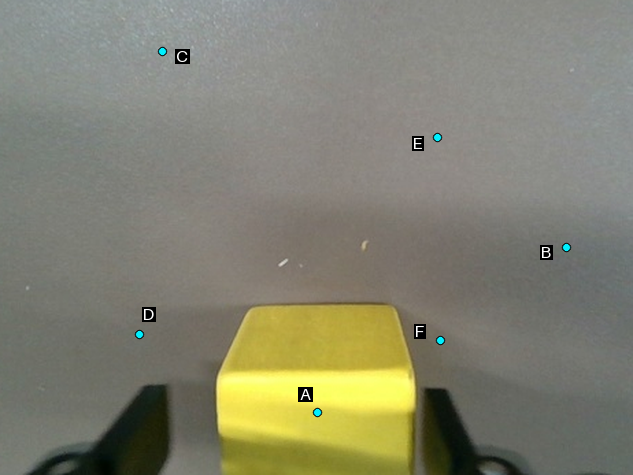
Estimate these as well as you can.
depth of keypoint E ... 6 in
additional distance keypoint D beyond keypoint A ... 2 in
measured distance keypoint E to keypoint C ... 3 in
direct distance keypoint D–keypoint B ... 6 in
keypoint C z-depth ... 6 in
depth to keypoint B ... 7 in
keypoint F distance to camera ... 7 in
